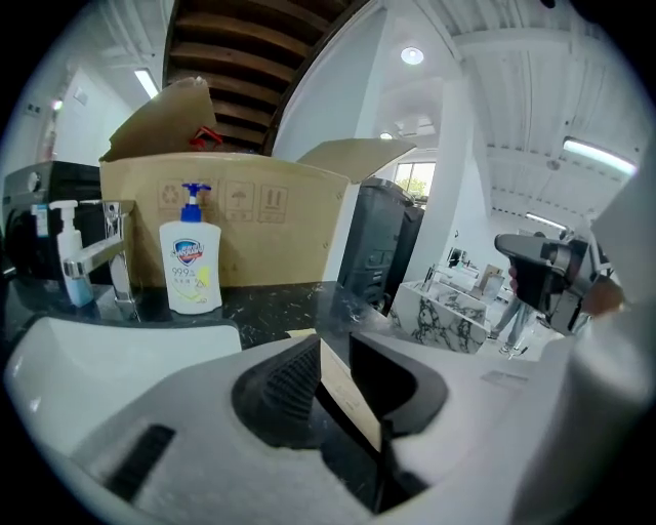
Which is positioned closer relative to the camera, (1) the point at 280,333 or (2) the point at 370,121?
(1) the point at 280,333

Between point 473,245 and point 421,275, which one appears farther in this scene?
point 473,245

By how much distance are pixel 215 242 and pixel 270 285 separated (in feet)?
0.584

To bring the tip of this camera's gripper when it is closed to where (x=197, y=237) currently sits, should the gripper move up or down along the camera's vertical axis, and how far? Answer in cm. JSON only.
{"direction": "up", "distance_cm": 8.5}

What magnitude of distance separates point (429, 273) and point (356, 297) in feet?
2.112

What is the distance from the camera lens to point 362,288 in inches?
40.94

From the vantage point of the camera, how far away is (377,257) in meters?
1.040

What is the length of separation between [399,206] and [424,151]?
5.834m

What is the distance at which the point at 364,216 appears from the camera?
0.897 m

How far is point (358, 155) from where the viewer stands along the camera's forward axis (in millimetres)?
433

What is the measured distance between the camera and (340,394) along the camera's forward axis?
13.7 centimetres

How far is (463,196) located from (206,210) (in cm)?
149.6

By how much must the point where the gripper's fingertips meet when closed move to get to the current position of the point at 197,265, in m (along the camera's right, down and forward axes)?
(-0.205, -0.046, 0.072)

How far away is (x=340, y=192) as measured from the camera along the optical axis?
329mm

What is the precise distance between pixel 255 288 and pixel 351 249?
70.5cm

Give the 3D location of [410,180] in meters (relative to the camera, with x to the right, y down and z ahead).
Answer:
(3.007, -3.088, 5.285)

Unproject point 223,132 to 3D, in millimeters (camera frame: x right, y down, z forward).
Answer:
(-1246, -1455, 1242)

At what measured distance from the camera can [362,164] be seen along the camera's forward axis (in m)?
0.384

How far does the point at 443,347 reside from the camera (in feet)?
1.768

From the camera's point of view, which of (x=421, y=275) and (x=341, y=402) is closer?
(x=341, y=402)

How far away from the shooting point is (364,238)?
0.933 m

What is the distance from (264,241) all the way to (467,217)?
248.31 inches

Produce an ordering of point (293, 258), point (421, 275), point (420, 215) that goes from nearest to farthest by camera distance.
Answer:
point (293, 258), point (421, 275), point (420, 215)

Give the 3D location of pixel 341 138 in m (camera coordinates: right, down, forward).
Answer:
(0.040, -0.571, 0.618)

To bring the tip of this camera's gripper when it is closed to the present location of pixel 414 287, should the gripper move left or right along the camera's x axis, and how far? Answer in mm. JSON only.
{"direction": "right", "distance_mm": 450}

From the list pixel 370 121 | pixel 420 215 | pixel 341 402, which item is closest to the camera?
pixel 341 402

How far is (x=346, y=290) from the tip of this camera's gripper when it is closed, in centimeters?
31.9
